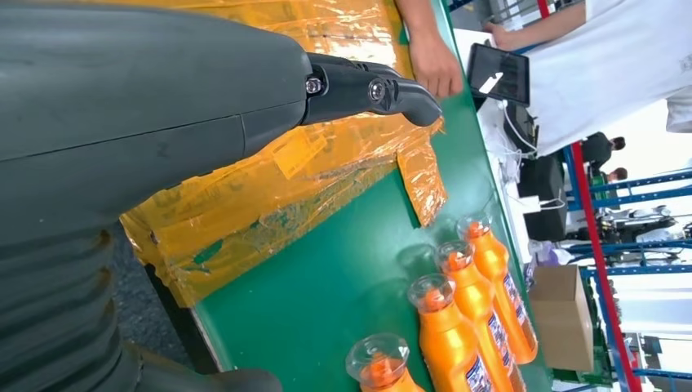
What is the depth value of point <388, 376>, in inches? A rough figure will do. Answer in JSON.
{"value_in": 13}

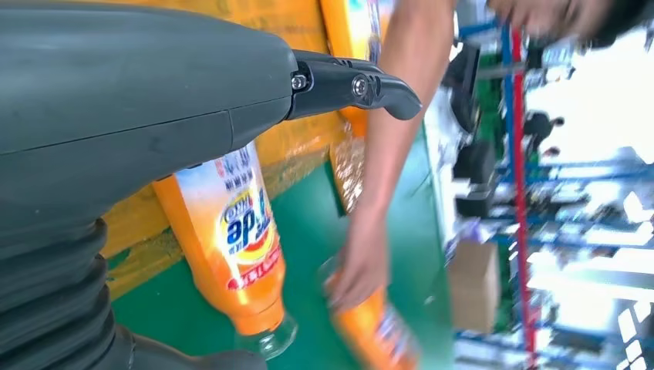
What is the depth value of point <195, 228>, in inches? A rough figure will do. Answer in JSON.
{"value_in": 10}

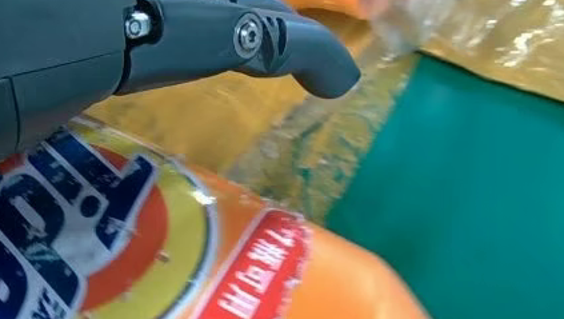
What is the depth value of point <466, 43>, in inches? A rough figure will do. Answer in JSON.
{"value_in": 10}

